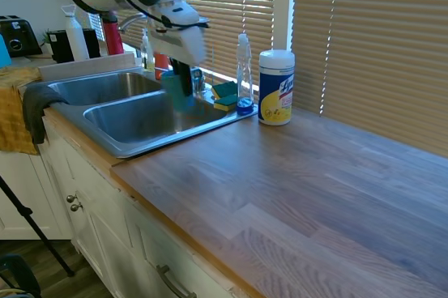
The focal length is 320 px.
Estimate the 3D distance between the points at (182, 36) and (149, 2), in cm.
9.1
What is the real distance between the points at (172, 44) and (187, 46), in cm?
7.5
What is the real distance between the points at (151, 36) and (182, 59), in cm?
13.1
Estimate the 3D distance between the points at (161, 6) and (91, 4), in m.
0.130
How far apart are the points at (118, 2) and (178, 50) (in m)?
0.156
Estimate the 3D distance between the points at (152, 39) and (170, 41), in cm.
9.2
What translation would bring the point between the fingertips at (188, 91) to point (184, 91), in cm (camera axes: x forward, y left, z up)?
-0.7, 0.9, -0.2
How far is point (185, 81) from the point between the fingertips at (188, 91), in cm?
4.0
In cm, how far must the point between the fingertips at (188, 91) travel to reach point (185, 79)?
4.4
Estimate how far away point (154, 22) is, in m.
0.674
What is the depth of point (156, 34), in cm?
75.3
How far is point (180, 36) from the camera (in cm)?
65.3
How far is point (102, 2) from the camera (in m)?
0.584
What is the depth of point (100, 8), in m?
0.602
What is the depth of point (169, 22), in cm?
64.2
